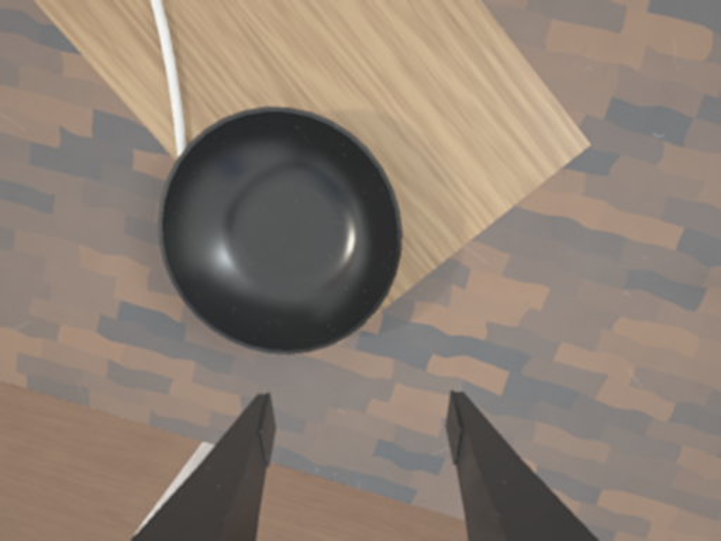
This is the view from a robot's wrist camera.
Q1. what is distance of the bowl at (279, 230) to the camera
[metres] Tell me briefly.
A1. 0.344 metres.

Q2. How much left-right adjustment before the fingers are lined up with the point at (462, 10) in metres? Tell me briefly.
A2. 0.073 metres right, more or less.

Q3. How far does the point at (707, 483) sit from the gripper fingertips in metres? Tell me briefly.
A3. Estimated at 0.385 metres.

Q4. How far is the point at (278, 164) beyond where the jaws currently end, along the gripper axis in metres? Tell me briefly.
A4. About 0.226 metres, forward only.

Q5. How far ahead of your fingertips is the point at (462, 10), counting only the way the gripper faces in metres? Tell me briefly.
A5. Close to 0.260 metres.

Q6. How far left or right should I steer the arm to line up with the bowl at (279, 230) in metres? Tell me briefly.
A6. Something like 0.062 metres left.

